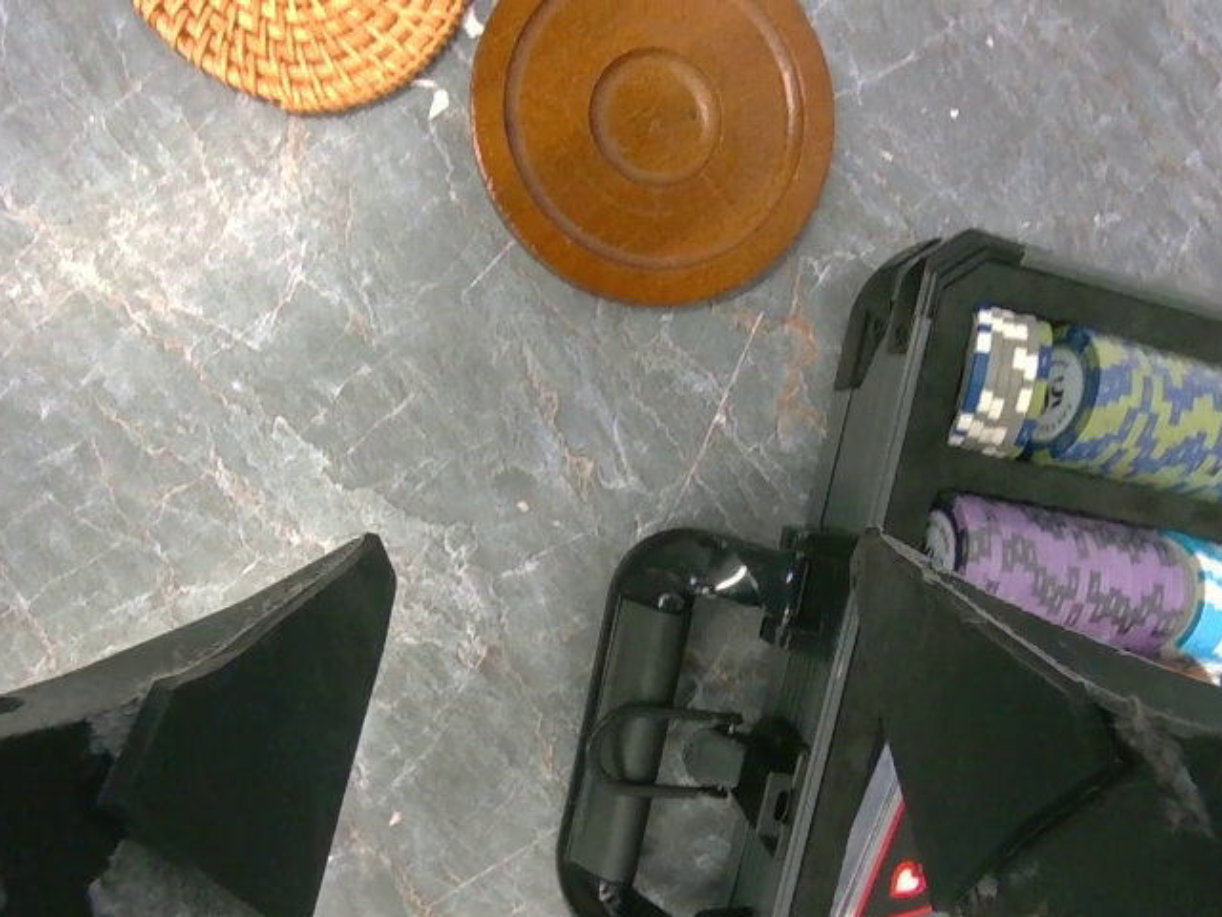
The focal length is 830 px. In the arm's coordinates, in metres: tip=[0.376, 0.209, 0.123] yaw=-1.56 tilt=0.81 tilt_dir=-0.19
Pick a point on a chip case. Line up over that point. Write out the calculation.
Chip case: pixel (684, 631)
Going straight down, the gripper lands at: (552, 480)
Error right in the image ≈ 0.038 m
Error up in the image ≈ -0.044 m
Image right, in the arm's axes = (cos(yaw), sin(yaw)) = (cos(-1.56), sin(-1.56)) = (0.011, -1.000)
Image up, in the arm's axes = (-sin(yaw), cos(yaw)) = (1.000, 0.011)
Move = error right · image right + error up · image up = 0.038 · (0.011, -1.000) + (-0.044) · (1.000, 0.011) = (-0.044, -0.038) m
New position = tip + move = (0.376, 0.209) + (-0.044, -0.038) = (0.332, 0.171) m
Distance to move = √((-0.044)² + (-0.038)²) = 0.058 m
Already lined up (within 0.02 m)? 0.058 ≥ 0.02, so no
